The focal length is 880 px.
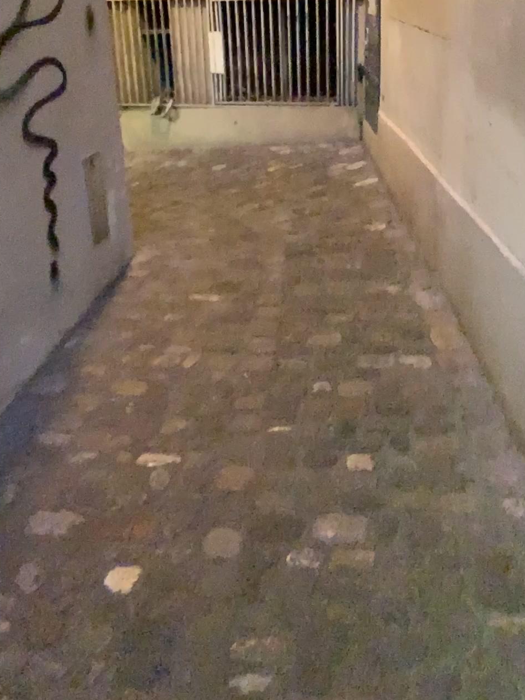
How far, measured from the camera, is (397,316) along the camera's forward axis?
109 inches

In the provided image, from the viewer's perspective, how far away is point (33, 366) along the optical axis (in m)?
2.57

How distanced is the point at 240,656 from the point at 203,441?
0.70m

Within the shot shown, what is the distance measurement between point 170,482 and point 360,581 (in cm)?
55

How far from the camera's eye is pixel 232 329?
2792 millimetres

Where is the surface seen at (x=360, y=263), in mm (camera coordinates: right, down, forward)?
(357, -317, 3192)

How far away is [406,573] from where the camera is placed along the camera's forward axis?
1.80 m

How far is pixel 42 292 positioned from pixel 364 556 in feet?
4.34

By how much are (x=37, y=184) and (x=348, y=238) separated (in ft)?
4.35

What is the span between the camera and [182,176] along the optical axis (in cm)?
450

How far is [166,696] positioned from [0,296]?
1.20m

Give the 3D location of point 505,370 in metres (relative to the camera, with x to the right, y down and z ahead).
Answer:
(0.62, 0.05, 2.26)

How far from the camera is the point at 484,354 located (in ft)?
8.09

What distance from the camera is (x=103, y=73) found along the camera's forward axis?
9.87ft

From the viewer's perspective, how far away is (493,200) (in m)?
2.28

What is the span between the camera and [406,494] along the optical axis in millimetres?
2021

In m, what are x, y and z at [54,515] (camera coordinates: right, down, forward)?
(-0.47, 0.37, 2.01)
